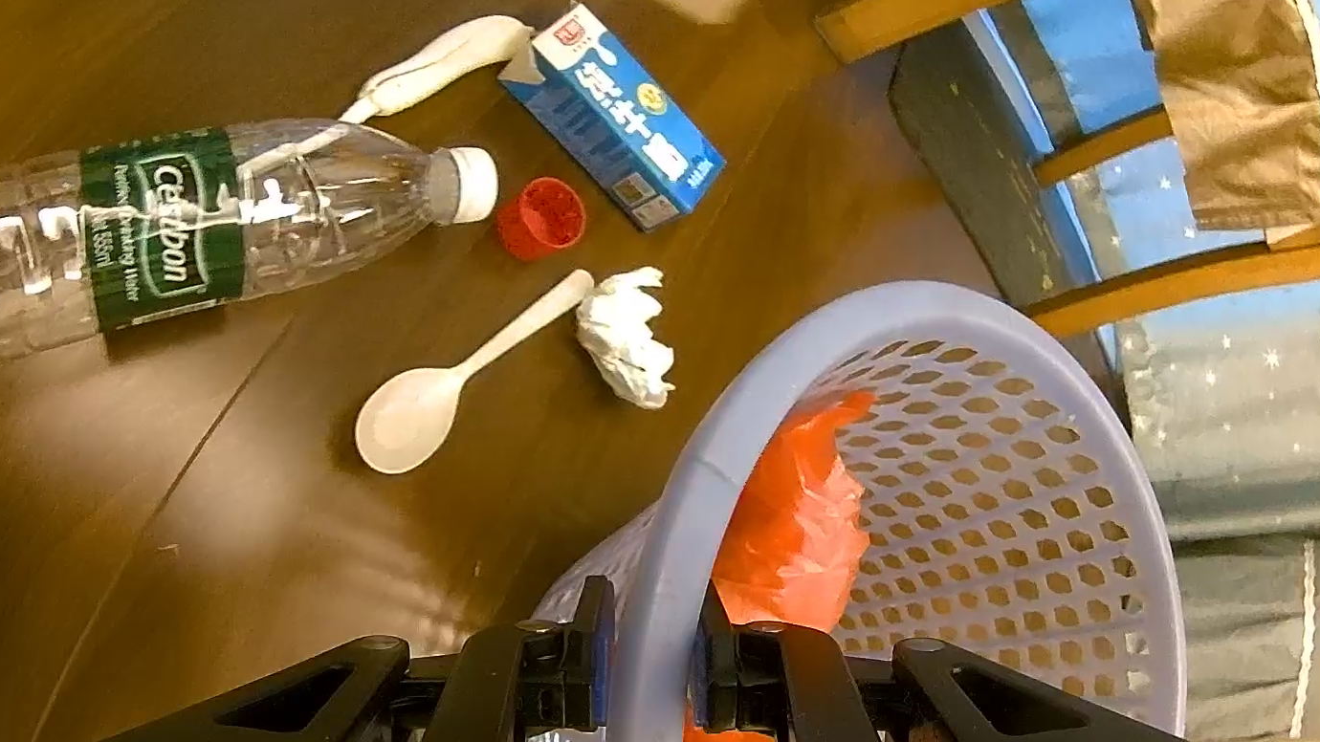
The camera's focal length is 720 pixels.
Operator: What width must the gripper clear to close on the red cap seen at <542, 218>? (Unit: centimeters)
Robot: Best guess: 4.3 cm.
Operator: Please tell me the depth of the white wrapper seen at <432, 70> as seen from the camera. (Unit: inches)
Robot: The camera is 11.6 in from the white wrapper seen at <432, 70>.
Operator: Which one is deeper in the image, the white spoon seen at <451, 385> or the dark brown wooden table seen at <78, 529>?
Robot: Farther: the white spoon
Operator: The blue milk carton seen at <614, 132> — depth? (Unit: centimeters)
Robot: It's roughly 33.0 cm from the lens.
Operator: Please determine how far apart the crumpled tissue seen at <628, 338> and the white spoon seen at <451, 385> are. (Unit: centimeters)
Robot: That's roughly 8.6 cm.
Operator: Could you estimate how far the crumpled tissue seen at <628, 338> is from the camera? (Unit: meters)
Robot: It's 0.332 m away.
